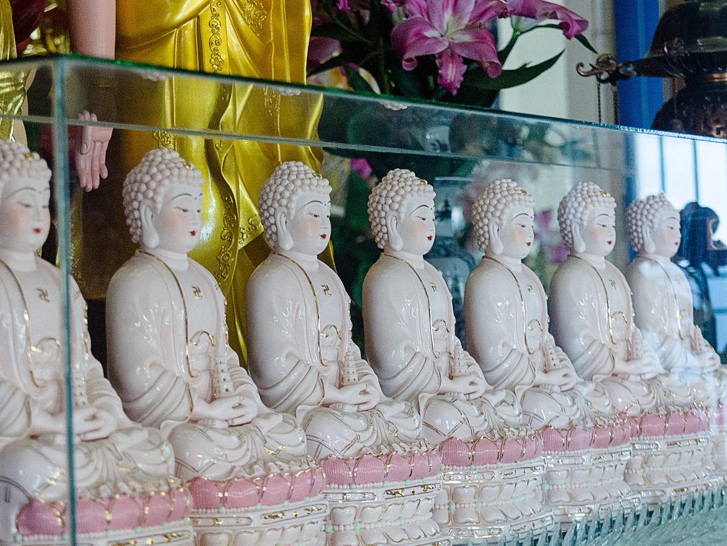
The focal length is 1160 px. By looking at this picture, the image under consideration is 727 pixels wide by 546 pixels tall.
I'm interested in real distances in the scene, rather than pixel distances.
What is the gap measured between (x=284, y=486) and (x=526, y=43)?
3.56 metres

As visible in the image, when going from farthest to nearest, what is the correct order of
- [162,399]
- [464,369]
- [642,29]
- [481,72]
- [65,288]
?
[642,29] → [481,72] → [464,369] → [162,399] → [65,288]

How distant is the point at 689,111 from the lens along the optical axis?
3.25m

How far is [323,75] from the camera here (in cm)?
365

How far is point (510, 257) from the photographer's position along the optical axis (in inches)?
91.1

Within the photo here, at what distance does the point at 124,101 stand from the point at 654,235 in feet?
4.32

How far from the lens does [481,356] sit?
2257 millimetres

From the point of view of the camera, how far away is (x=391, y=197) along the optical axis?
7.09 feet

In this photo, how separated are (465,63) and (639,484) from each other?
1198 millimetres

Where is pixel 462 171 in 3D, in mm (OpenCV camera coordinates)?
(185, -189, 2178)

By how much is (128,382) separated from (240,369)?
0.21 metres

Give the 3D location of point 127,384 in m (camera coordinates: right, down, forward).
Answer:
(-0.35, 0.17, 1.72)

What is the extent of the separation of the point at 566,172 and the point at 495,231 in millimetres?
179

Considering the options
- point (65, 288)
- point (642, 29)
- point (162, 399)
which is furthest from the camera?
point (642, 29)

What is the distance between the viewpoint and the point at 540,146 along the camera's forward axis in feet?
6.85

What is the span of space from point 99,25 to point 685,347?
136cm

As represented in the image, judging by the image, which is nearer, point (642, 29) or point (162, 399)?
point (162, 399)

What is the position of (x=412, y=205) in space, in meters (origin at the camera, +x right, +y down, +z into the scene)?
(0.09, -0.12, 2.17)

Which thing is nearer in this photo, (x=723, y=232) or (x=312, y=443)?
(x=312, y=443)

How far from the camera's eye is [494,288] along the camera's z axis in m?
2.26

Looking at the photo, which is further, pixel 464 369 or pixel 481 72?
pixel 481 72

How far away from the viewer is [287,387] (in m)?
1.94

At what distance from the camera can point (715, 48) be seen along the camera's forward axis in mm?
3139
